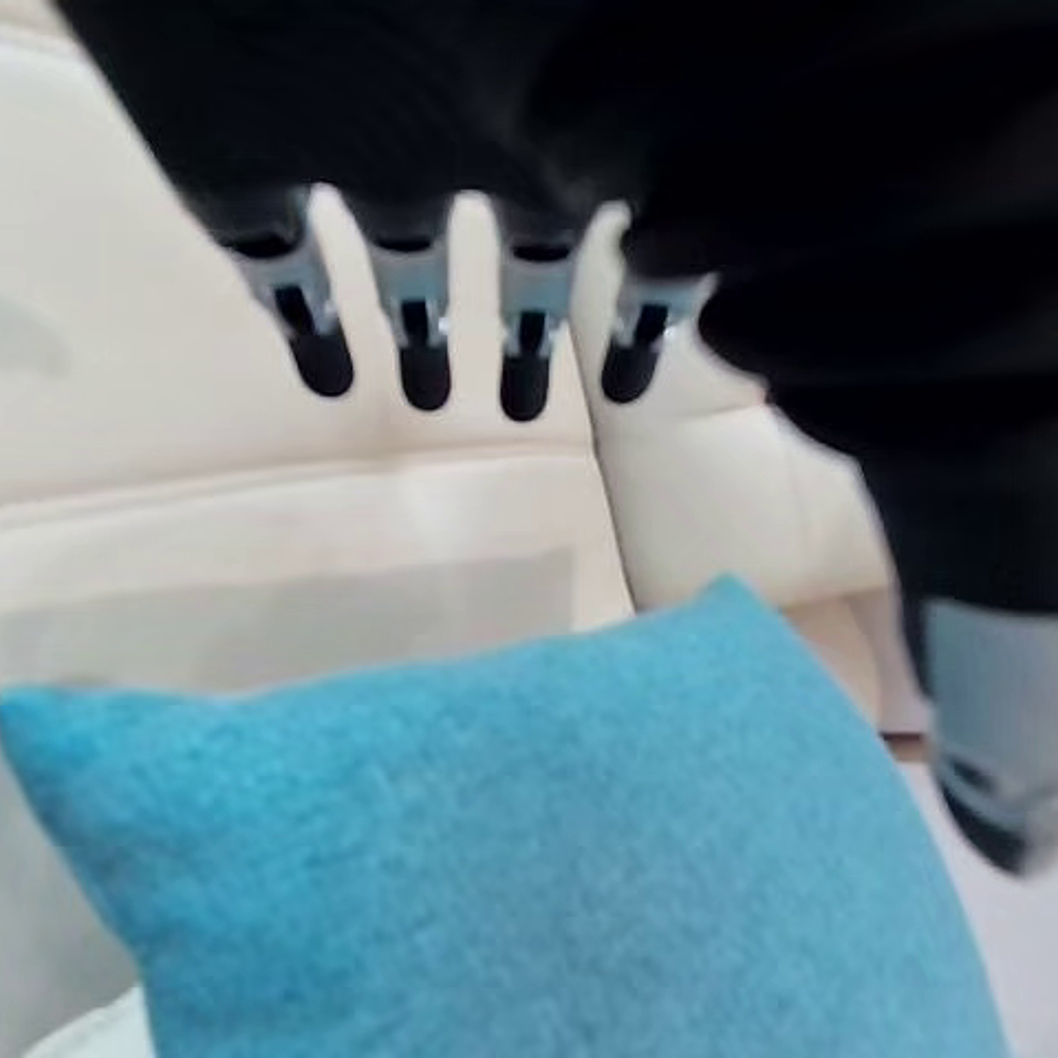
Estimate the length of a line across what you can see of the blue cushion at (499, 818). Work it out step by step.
Real size ≈ 22.1 cm
Edge pixels: (38, 818), (922, 818)
Size in the image = 922 - 38 = 884 px
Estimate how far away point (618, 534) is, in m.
0.584
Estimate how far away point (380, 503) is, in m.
0.345
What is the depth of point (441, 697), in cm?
14.3
